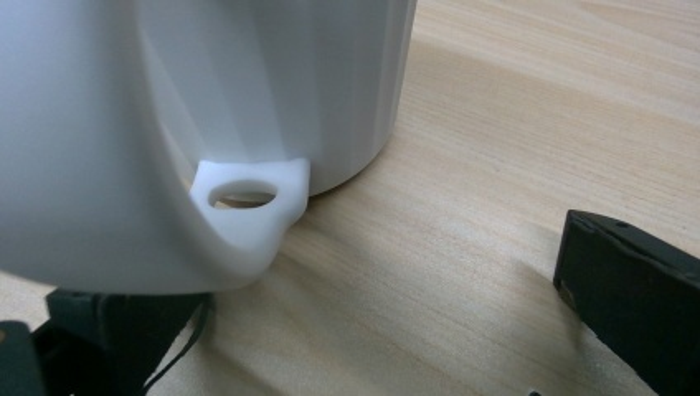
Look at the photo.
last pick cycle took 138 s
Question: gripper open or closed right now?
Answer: open

Question: Report the depth value at the spot near (207,124). A rough figure will do.
Answer: 0.07 metres

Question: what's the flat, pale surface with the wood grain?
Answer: a tabletop or similar wood-look surface

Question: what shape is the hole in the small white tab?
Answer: oval

Question: How far does the camera sit from point (213,122)? A rough figure will do.
Answer: 0.07 metres

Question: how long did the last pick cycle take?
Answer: The last pick cycle took 138 s.

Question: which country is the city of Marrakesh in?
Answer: Marrakesh is in Morocco.

